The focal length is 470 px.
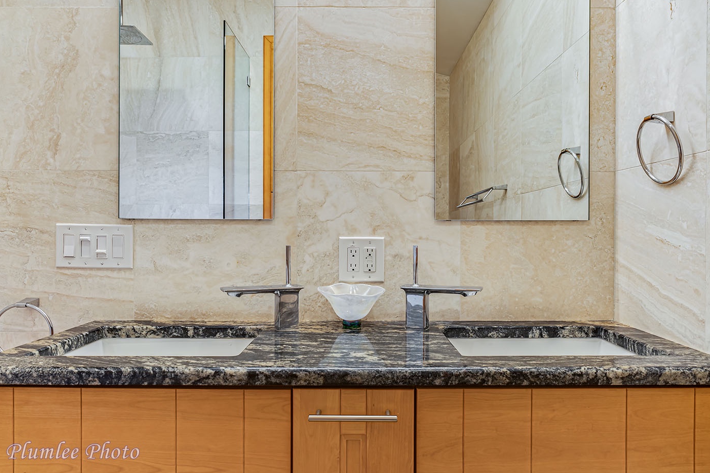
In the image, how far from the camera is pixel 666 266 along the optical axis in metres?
1.17

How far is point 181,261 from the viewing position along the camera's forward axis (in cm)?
141

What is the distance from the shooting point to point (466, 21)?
1401mm

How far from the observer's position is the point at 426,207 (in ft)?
4.64

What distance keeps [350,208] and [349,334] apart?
1.27 ft

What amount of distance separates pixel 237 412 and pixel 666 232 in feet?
3.54

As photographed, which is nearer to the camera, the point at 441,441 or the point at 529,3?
the point at 441,441

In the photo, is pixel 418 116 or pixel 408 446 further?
pixel 418 116

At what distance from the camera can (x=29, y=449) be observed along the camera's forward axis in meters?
0.91

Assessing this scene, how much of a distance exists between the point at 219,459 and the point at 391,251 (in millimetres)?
728

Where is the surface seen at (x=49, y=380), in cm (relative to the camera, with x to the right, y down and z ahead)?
(-58, 27, 90)

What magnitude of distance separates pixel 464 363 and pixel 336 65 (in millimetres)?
929

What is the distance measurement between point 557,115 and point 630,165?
24 centimetres

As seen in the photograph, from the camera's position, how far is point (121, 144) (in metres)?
1.39

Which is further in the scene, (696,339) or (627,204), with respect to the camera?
(627,204)

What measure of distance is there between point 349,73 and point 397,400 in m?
0.94

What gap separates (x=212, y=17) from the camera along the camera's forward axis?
1396 mm

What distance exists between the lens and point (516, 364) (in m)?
0.93

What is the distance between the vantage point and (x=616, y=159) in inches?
55.0

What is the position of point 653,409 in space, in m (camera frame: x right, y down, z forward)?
(0.58, 0.33, 0.92)

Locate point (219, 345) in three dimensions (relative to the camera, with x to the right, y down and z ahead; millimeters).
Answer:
(-370, 298, 1298)
